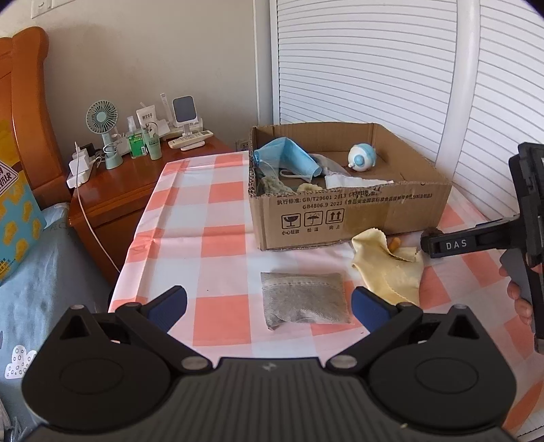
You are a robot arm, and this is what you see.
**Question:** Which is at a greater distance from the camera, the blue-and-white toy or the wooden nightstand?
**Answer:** wooden nightstand

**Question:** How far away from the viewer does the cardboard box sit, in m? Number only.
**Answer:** 0.27

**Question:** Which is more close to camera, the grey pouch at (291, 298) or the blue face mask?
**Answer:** grey pouch

